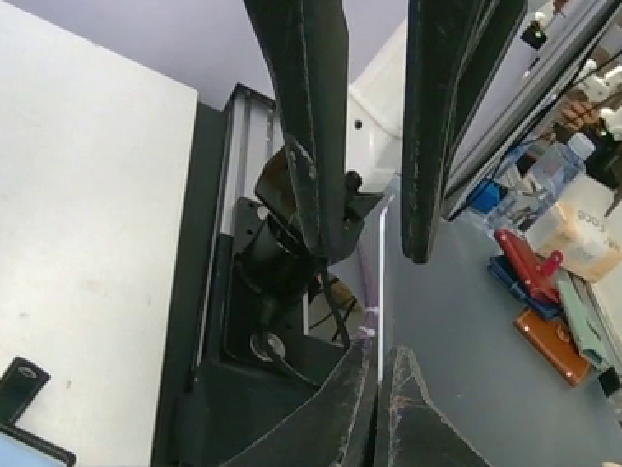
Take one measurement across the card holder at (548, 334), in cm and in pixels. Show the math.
Physical size: about 10.2 cm
Edge pixels: (527, 311), (585, 373)
Apparent size = sqrt((585 - 527)^2 + (373 - 311)^2) = 85 px
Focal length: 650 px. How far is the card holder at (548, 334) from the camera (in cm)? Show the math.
Distance = focal length * physical size / apparent size = 650 * 10.2 / 85 = 78.0 cm
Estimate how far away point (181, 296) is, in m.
0.511
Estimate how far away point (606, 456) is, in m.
0.717
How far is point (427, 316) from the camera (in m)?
0.688
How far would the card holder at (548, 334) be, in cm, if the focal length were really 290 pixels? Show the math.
Distance = focal length * physical size / apparent size = 290 * 10.2 / 85 = 34.8 cm
